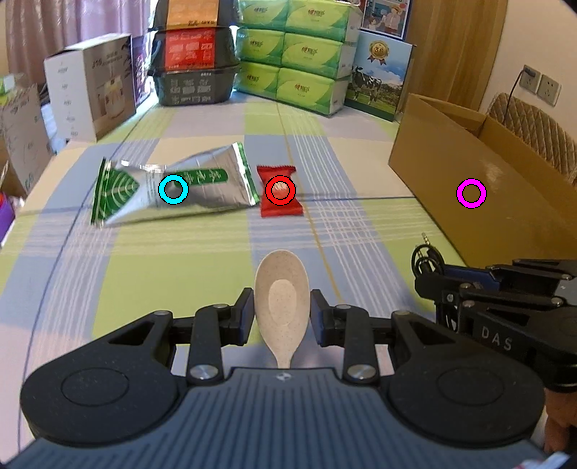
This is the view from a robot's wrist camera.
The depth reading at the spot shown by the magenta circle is 249 millimeters.
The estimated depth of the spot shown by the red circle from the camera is 302 millimeters.
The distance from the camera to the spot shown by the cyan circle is 266 millimeters.
